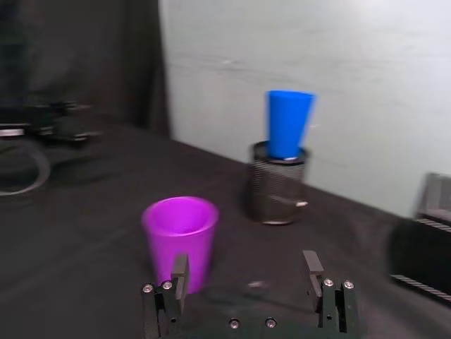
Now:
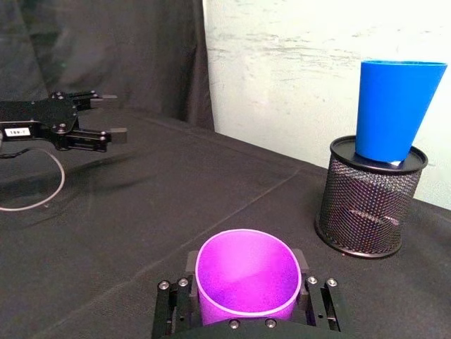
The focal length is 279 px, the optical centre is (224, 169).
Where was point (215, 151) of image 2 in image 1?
[172, 154]
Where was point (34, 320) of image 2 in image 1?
[35, 266]
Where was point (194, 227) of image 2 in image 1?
hidden
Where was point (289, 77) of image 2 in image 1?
[236, 93]
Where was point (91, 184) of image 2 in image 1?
[65, 178]
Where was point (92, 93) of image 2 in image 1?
[68, 103]
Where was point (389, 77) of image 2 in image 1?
[281, 102]
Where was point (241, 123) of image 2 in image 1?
[196, 131]
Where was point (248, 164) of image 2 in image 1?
[198, 164]
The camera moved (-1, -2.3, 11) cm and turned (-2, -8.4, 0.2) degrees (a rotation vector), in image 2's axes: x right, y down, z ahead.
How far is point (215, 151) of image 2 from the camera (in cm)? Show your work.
In image 1: (172, 154)
Lens distortion: small
Corrected for the turn = (172, 154) rotated by (2, 8.4, -0.2) degrees = (213, 145)
Parallax in y = 145 - 151 = -6 px, too small to triangulate
Estimated depth ~ 51.9 cm
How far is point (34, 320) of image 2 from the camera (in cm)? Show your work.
In image 1: (35, 266)
Lens distortion: small
Corrected for the turn = (35, 266) rotated by (2, 8.4, -0.2) degrees = (92, 248)
Parallax in y = 248 - 320 = -72 px
Pixels from centre = 248 - 169 = 79 px
Depth = (focal length * move down - pixels from centre * move ahead) / parallax = (279 * (-2.3) - 79 * 11) / (-72) = (-641.7 - 869) / (-72) = -1510.7 / (-72) = 21.0 cm
